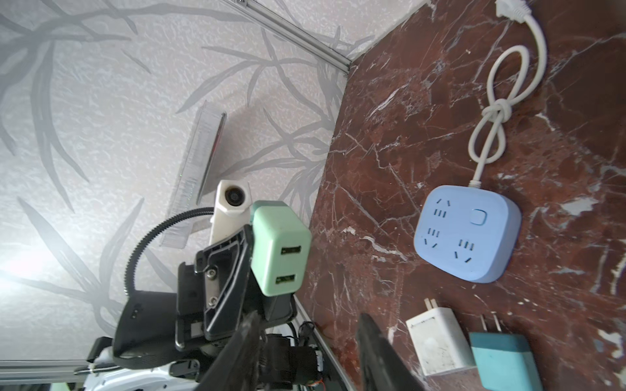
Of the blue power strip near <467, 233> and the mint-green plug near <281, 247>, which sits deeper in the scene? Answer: the blue power strip
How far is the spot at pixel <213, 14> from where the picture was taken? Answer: about 24.6 in
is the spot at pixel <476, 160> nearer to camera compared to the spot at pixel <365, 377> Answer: no
